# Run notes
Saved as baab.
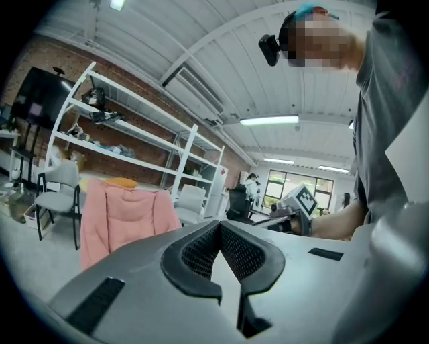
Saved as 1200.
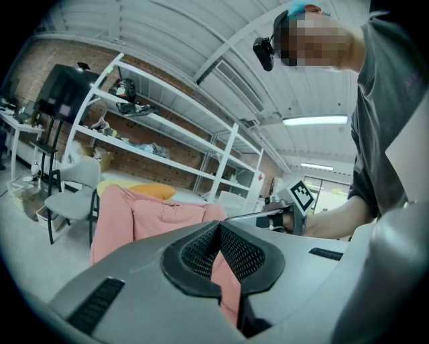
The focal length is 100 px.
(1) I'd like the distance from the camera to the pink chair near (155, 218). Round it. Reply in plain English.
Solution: The camera is 36 cm from the pink chair near (155, 218).
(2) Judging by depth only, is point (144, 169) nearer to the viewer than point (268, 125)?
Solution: Yes.
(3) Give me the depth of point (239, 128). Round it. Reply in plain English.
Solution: Approximately 270 cm.
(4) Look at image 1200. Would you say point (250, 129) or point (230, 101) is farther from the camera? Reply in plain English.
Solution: The farther one is point (250, 129).
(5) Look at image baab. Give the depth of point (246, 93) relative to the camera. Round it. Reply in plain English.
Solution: Looks like 174 cm.
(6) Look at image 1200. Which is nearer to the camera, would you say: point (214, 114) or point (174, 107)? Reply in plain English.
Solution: The nearer one is point (174, 107).
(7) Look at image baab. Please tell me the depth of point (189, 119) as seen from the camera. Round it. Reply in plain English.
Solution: I'd estimate 248 cm.
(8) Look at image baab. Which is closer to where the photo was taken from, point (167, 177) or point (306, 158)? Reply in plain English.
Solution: It's point (167, 177).
